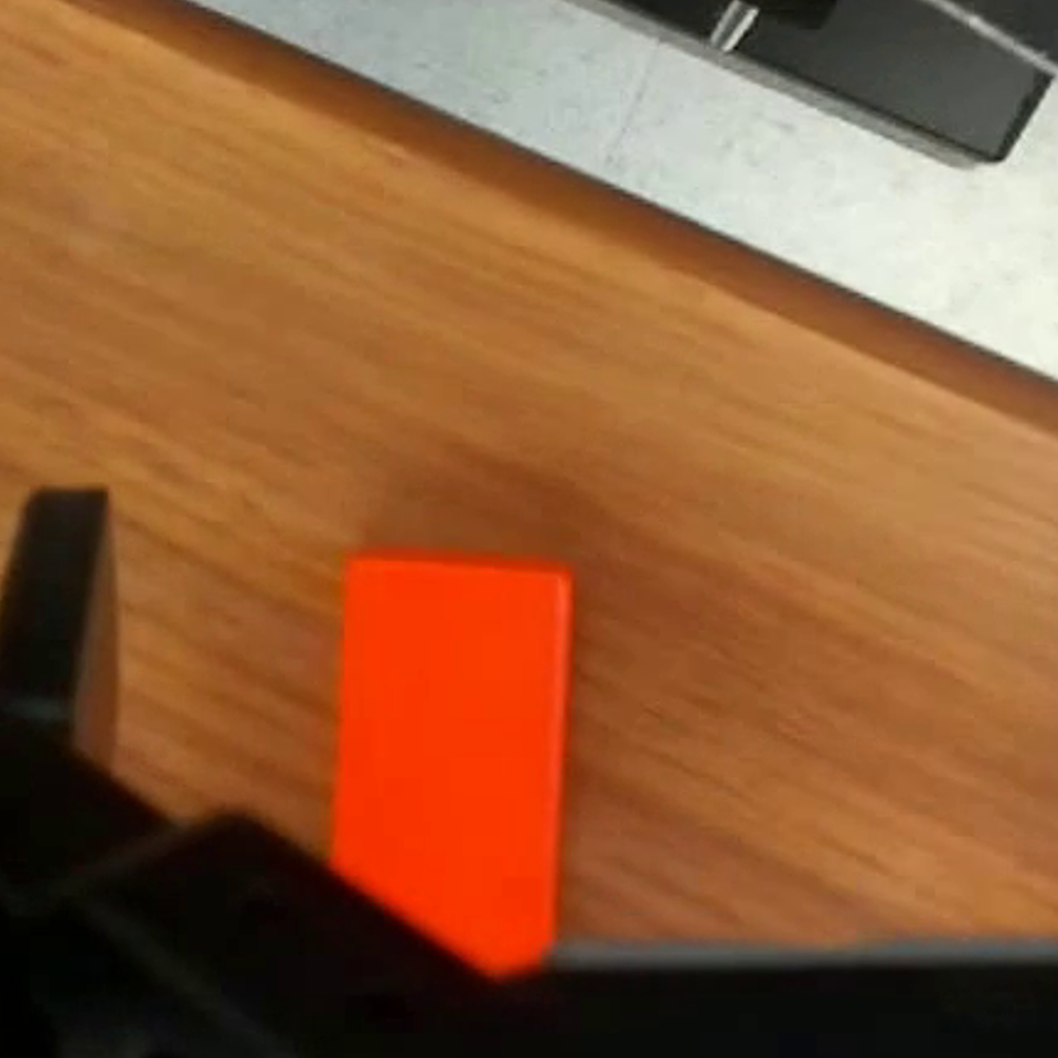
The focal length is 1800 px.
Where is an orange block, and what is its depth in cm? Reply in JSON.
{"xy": [453, 648], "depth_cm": 23.9}
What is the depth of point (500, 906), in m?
0.239
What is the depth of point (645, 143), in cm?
104.5
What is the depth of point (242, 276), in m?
0.253
